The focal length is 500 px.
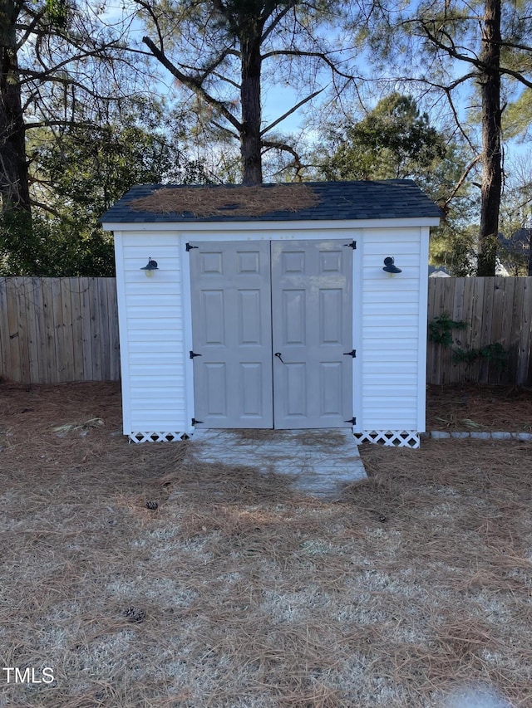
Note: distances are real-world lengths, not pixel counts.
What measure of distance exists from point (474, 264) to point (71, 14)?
9.77 metres

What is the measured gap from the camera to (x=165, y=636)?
2443mm

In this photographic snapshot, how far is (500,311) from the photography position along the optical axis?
7.93m

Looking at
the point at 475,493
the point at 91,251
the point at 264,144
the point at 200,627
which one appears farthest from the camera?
the point at 264,144

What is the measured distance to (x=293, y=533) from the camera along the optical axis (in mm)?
3451

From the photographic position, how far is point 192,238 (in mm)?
5320

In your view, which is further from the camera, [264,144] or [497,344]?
[264,144]

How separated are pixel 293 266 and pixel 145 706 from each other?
411 cm

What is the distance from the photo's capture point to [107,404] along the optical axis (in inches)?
283

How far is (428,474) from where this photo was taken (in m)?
4.55

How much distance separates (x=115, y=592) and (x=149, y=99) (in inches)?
396

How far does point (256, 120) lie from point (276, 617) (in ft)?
33.2

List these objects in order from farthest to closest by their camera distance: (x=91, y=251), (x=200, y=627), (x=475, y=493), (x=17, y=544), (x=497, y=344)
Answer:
1. (x=91, y=251)
2. (x=497, y=344)
3. (x=475, y=493)
4. (x=17, y=544)
5. (x=200, y=627)

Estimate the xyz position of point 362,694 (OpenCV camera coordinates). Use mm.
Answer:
(404, 1433, 2105)

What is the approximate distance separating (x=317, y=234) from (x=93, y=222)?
674 centimetres

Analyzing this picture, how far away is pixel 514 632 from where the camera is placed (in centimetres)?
244

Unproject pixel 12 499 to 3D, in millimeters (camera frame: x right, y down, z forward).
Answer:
(-2067, 1188, 4090)

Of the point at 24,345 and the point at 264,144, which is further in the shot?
the point at 264,144

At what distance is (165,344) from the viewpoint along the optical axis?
5457 millimetres

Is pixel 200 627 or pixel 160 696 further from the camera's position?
pixel 200 627

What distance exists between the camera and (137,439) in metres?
5.61

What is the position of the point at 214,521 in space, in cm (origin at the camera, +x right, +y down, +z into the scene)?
(-37, 121, 362)

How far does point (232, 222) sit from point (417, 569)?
367 centimetres
